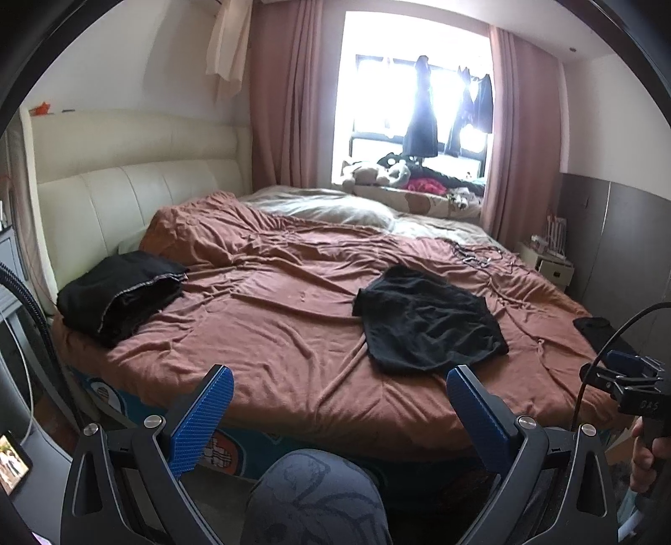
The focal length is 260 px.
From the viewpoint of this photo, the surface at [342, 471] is 8 in away.
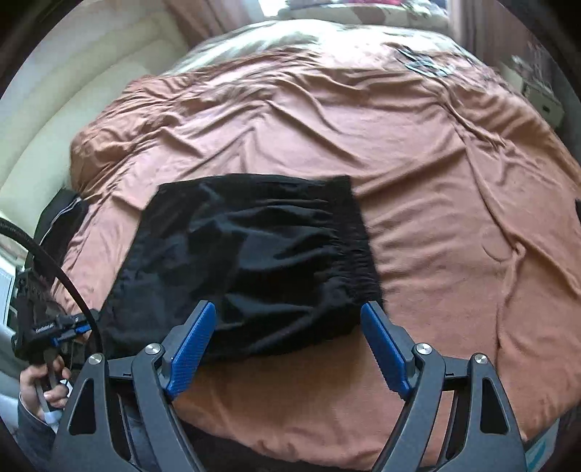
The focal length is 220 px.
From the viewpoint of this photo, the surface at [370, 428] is 6 in away.
